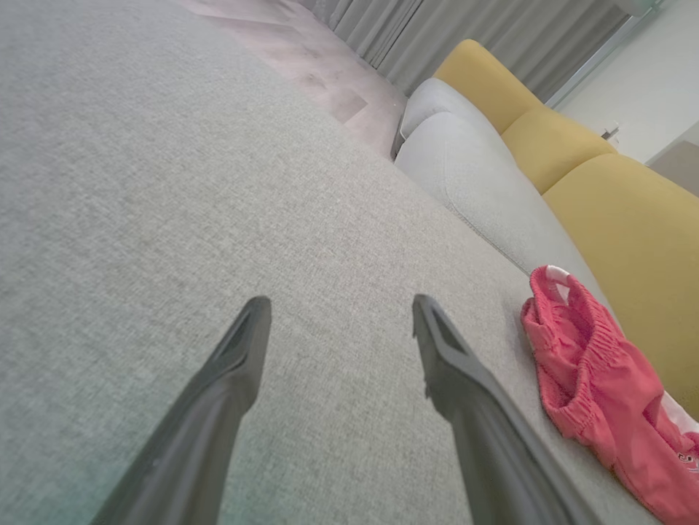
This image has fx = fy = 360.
Q: Say whether the spot at (113, 180) sits closer to the lens than the spot at (30, 259) does. Yes or no?
A: no
Q: Is the separation between the spot at (487, 85) and the camera under 100 cm? Yes or no?
A: no
Q: Quick one: how much further out is the spot at (536, 91) than the spot at (186, 266)? Tell me briefly.
A: My estimate is 305.5 cm.
Q: Can you tell if the spot at (196, 156) is more than 9 cm away from the camera? Yes or no?
A: yes
